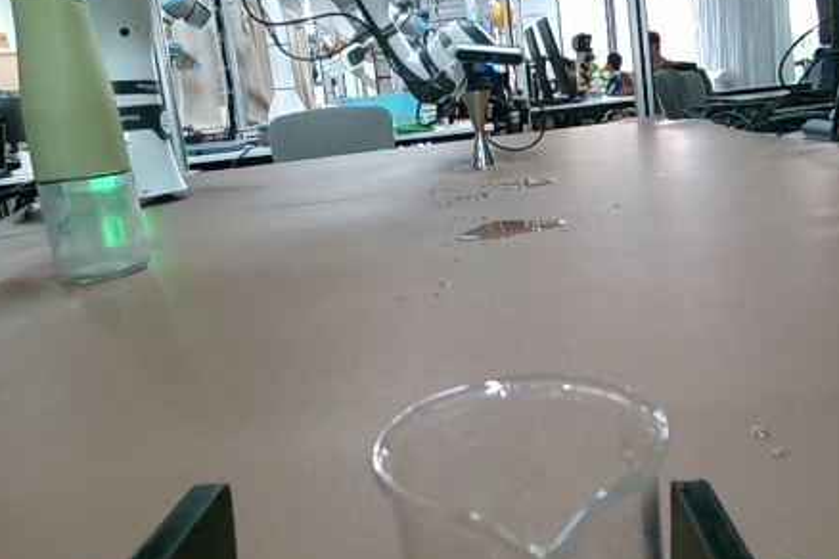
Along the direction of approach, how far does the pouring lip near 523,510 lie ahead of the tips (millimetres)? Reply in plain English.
The pouring lip near 523,510: 45 millimeters.
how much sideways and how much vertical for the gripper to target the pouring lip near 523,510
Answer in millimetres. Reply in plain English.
17 millimeters right and 29 millimeters down should do it.
